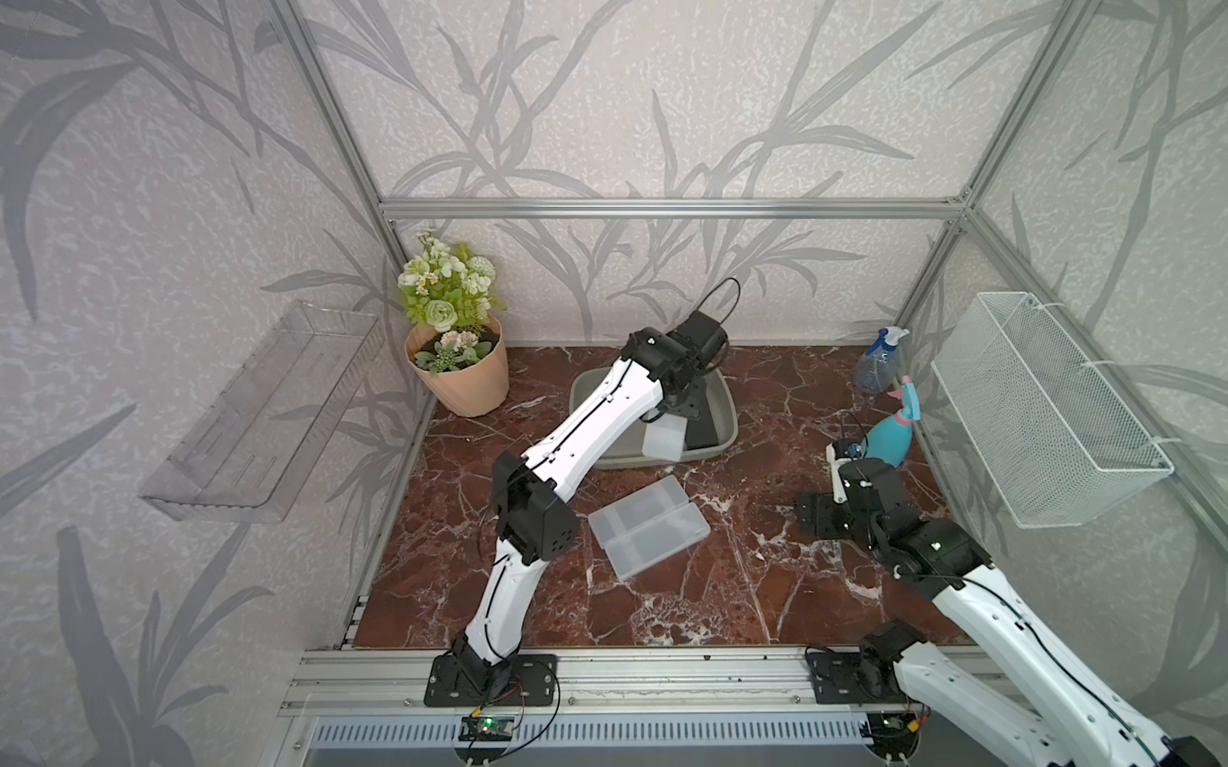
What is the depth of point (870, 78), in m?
0.81
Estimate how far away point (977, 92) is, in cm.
82.3
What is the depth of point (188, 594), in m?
0.59
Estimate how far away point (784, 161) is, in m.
0.92
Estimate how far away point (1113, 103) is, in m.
0.69
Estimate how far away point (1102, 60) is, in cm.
70.2
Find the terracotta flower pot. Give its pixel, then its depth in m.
(480, 385), 0.959 m
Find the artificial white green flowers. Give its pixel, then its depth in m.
(446, 293), 0.924 m
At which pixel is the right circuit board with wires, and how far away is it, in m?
(893, 733), 0.731 m
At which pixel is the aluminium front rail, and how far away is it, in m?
(593, 685), 0.757 m
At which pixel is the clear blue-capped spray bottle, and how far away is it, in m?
(874, 372), 1.164 m
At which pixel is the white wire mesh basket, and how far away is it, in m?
(1064, 452), 0.619 m
